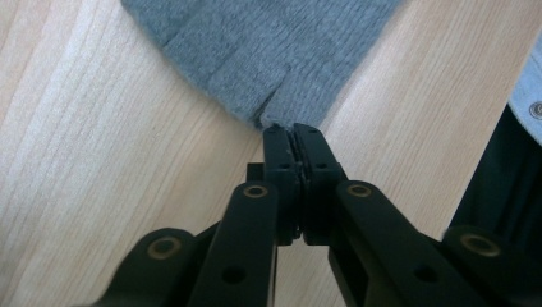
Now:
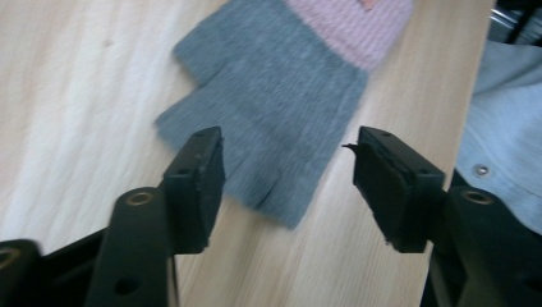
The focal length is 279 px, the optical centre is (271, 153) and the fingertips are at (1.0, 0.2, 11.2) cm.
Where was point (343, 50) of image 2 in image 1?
out of view
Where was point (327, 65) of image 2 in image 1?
out of view
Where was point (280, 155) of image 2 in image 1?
[290, 47]
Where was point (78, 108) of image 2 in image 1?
out of view
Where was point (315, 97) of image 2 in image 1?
out of view
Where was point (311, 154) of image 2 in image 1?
[332, 53]
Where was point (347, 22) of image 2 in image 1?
out of view
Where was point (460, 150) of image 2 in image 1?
[520, 81]
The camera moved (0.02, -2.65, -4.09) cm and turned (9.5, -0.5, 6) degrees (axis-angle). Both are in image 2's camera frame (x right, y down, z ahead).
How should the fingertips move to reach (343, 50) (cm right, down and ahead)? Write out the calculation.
In image 1: out of view, so can't triangulate
Depth by eye ≈ 17.4 cm
Right of the camera = (x - centre x) * depth / focal length = (343 - 271) * 17.4 / 279 = 4.5 cm
Down from the camera = (y - centre y) * depth / focal length = (50 - 153) * 17.4 / 279 = -6.4 cm
Offset = (right, down, depth) - fingertips = (4.5, -6.4, 17.4) - (1.0, 0.2, 11.2) = (3.5, -6.6, 6.2) cm
If I closed now, would that point be between the fingertips? no
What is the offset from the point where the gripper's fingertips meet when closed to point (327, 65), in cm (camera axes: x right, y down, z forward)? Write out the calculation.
In image 1: out of view, so can't triangulate
Depth by eye ≈ 17.4 cm
Right of the camera = (x - centre x) * depth / focal length = (327 - 271) * 17.4 / 279 = 3.5 cm
Down from the camera = (y - centre y) * depth / focal length = (65 - 153) * 17.4 / 279 = -5.5 cm
Offset = (right, down, depth) - fingertips = (3.5, -5.5, 17.4) - (1.0, 0.2, 11.2) = (2.5, -5.7, 6.2) cm
If I closed now, would that point be between the fingertips? no
